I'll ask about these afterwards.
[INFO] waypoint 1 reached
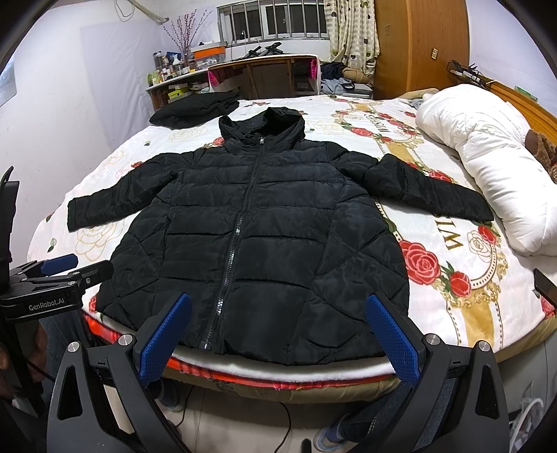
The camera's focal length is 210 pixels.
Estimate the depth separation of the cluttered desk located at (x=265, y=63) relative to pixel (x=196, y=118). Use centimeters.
39.1 centimeters
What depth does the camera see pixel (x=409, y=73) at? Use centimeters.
91.6 centimeters
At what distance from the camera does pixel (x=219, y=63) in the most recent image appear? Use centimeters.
151.9 centimeters
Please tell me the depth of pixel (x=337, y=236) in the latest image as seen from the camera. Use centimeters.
32.7 centimeters
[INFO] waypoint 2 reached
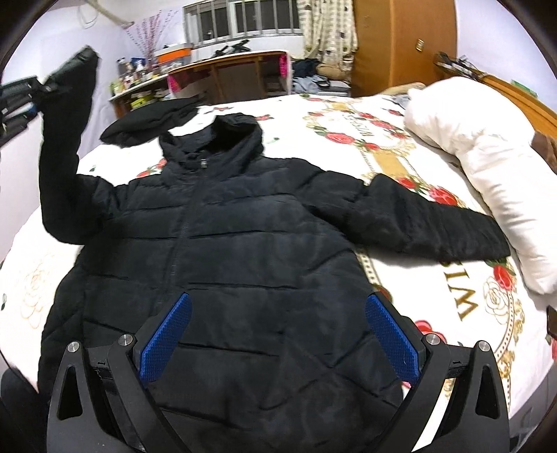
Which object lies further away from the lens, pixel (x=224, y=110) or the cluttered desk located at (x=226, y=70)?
the cluttered desk located at (x=226, y=70)
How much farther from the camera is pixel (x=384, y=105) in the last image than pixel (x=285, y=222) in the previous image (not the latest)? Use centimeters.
57.5 centimeters
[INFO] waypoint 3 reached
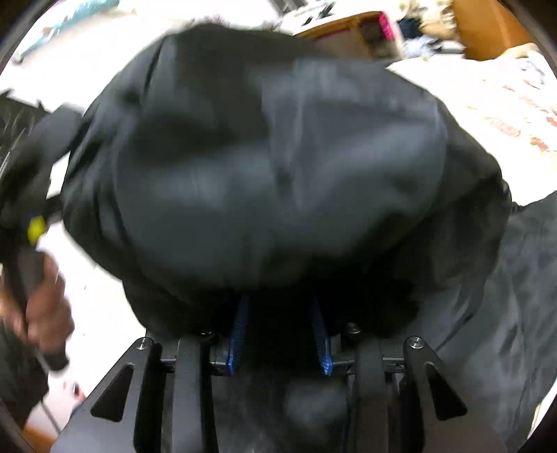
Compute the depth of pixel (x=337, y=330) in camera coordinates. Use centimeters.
7.7 centimeters
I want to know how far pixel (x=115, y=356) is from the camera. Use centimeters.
29.8 centimeters
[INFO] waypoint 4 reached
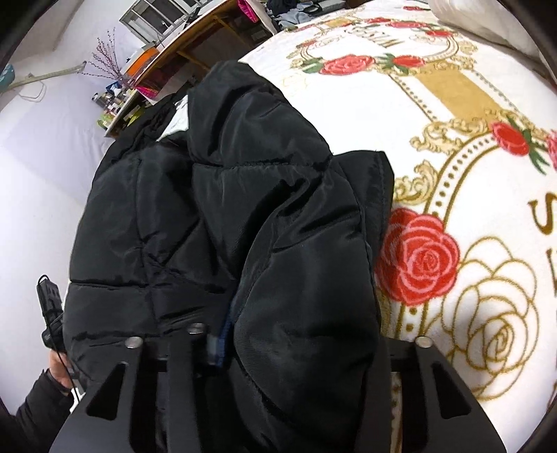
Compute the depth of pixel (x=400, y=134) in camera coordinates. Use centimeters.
15.4 centimeters
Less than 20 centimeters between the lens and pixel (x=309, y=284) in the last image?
yes
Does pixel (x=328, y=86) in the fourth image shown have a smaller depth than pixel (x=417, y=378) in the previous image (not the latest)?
no
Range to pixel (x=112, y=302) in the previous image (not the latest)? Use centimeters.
41.1 centimeters
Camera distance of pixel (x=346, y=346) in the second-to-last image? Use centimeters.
7.1 centimeters
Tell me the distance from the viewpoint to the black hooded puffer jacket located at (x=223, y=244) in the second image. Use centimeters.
27.6 centimeters
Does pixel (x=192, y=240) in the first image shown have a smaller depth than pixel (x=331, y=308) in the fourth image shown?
no
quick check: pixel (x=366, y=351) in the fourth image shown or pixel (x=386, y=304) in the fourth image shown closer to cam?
pixel (x=366, y=351) in the fourth image shown
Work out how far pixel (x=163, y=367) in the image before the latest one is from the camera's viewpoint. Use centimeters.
6.4 centimeters
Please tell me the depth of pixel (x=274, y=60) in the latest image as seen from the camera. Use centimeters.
42.2 centimeters
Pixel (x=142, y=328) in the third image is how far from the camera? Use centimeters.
31.6 centimeters
